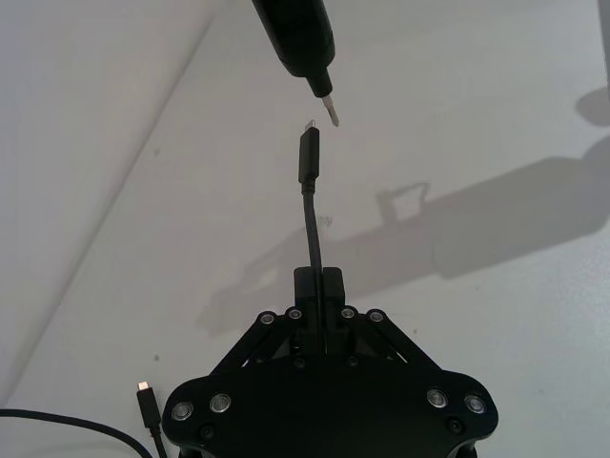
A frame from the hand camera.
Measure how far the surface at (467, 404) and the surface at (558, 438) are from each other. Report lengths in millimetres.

138 mm

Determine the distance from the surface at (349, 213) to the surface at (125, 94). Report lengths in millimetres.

342 mm

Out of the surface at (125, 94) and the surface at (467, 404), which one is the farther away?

the surface at (125, 94)

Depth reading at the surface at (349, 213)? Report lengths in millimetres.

309 mm

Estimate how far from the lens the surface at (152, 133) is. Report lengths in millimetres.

463 mm

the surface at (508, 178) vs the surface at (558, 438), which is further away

the surface at (508, 178)

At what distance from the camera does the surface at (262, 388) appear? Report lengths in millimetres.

106 mm

